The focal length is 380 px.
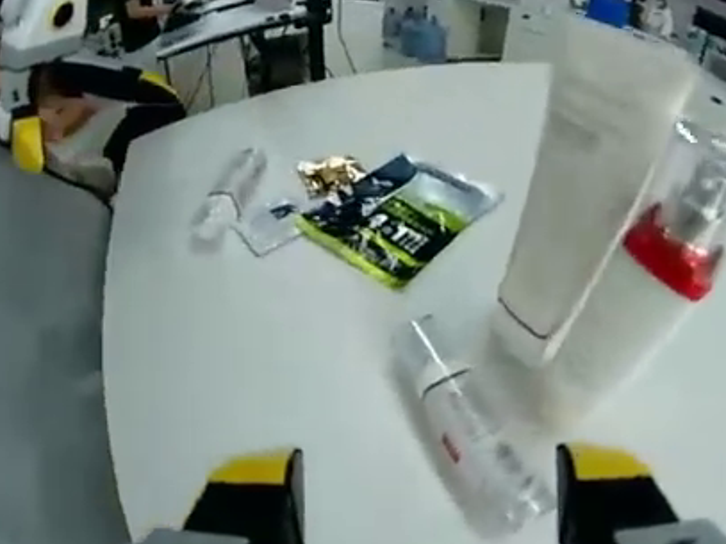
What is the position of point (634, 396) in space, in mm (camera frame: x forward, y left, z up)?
(179, -166, -79)

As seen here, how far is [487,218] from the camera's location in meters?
0.306

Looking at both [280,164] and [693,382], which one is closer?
[693,382]

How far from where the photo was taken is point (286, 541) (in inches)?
2.75

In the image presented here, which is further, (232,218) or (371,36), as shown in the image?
(371,36)

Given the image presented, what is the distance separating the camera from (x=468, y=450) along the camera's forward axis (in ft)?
0.490

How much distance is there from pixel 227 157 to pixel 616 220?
408mm

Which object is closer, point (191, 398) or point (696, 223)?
point (696, 223)

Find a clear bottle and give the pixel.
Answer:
[466,423]

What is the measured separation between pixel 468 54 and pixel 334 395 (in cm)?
402.0

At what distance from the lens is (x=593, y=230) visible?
0.131 meters

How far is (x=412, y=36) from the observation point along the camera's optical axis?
309.8cm

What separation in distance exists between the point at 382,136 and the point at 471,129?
4.60 inches

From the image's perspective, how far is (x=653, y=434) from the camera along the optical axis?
0.158m

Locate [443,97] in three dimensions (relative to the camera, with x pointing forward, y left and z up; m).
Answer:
(0.523, -0.114, 0.271)

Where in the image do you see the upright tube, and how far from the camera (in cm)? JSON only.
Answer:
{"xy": [577, 188], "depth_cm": 12.8}

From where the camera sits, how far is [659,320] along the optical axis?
9.9 cm

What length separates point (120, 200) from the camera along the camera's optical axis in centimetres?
37.4

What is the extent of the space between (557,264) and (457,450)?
0.320 feet
